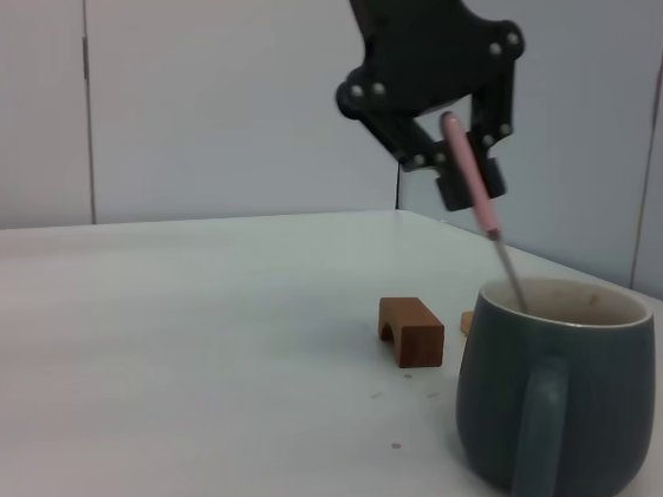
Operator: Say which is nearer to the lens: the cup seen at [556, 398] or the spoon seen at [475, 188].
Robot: cup
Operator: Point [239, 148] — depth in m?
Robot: 0.896
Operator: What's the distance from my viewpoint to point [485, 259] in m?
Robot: 0.770
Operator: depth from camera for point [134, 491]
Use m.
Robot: 0.328
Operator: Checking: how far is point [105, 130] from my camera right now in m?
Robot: 0.828
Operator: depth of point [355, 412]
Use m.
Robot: 0.411
